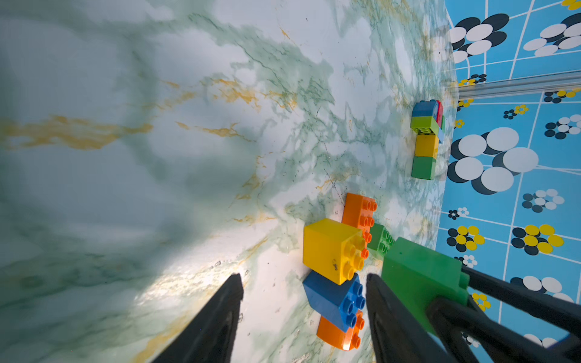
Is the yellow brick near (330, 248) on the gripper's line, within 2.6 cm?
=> No.
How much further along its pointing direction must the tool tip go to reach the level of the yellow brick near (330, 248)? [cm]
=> 5.2 cm.
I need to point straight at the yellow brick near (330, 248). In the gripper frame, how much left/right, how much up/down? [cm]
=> 2.4 cm right; 3.3 cm down.
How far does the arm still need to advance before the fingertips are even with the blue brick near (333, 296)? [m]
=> 0.041 m.
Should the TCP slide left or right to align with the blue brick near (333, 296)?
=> Right.
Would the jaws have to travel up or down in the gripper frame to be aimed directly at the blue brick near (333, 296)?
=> Down.
